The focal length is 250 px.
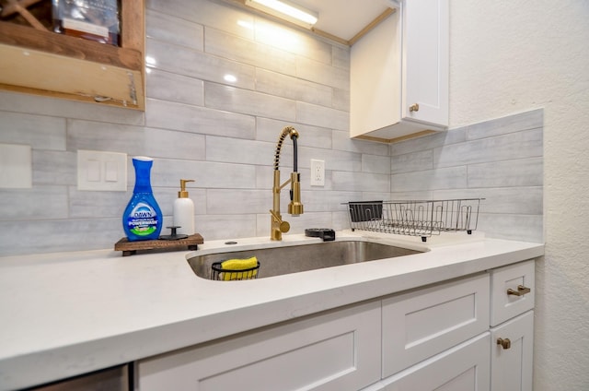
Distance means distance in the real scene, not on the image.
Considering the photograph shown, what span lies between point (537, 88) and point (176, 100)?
138cm

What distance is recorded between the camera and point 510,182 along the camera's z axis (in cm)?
101

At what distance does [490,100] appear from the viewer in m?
1.09

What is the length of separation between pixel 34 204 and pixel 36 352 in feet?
2.27

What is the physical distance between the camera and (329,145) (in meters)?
1.28

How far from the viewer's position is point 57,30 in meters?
0.53

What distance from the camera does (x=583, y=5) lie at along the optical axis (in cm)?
85

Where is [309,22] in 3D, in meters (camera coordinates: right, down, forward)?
(0.07, -0.79, 1.12)

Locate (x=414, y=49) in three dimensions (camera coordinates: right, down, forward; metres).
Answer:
(0.53, -0.65, 1.09)

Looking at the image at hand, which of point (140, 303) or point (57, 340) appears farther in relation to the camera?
point (140, 303)

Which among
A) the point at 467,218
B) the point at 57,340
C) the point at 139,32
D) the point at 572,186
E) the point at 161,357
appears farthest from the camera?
the point at 467,218

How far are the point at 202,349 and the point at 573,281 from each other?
48.1 inches

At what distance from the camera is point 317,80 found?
124 centimetres

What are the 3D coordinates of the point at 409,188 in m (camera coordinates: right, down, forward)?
(0.66, -0.04, 1.40)

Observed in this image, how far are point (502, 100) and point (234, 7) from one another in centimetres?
119

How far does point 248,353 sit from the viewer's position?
1.28 feet

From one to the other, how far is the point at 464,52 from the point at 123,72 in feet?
4.64

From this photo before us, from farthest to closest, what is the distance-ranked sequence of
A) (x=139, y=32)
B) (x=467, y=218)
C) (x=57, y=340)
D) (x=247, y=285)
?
(x=467, y=218) > (x=139, y=32) > (x=247, y=285) > (x=57, y=340)

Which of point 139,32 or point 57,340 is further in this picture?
point 139,32

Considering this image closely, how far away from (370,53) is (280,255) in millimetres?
1061

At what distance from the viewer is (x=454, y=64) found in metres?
1.22

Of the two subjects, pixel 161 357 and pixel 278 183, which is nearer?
pixel 161 357

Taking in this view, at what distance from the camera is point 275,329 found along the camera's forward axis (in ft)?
1.36
